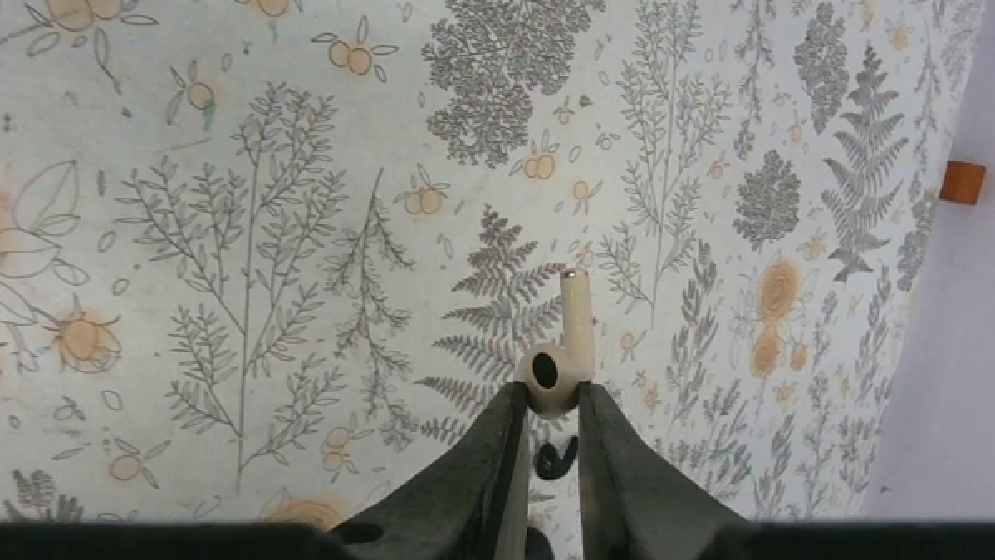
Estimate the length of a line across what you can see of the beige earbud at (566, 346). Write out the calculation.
True size ≈ 2.8 cm
Endpoints: (538, 413), (589, 295)
Apparent size = √((589 − 538)² + (413 − 295)²) = 129 px
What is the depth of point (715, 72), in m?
0.383
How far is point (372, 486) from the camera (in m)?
0.313
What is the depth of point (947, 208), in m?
0.569
